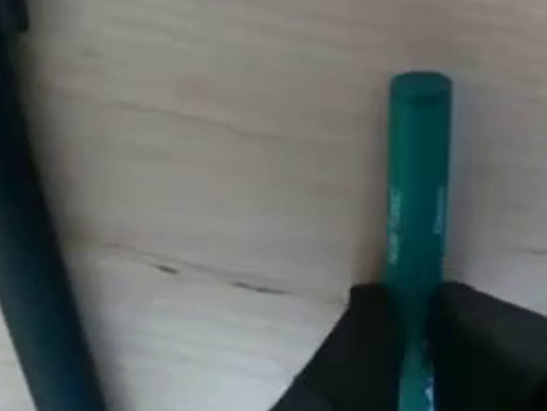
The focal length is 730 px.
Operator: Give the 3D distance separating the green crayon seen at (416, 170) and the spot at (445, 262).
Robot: ~18 millimeters.
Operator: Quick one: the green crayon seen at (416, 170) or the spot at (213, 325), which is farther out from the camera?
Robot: The spot at (213, 325).
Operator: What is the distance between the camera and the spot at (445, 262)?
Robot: ~101 millimeters.
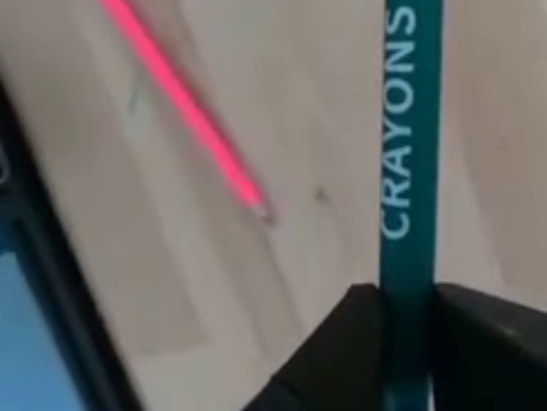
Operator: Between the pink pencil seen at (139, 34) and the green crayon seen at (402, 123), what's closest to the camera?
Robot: The green crayon.
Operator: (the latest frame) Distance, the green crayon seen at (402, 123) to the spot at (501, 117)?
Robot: ~211 millimeters.
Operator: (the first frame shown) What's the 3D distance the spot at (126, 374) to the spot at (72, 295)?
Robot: ~18 millimeters.
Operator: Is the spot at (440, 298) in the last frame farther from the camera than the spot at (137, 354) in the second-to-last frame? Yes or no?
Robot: No.
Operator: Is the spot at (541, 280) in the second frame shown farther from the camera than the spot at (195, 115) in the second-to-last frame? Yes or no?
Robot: Yes.
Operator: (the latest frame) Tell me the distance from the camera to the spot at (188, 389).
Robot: ~372 millimeters.
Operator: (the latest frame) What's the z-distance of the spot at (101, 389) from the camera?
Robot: ~382 millimeters.
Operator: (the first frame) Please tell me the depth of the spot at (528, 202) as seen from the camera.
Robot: ~95 millimeters.
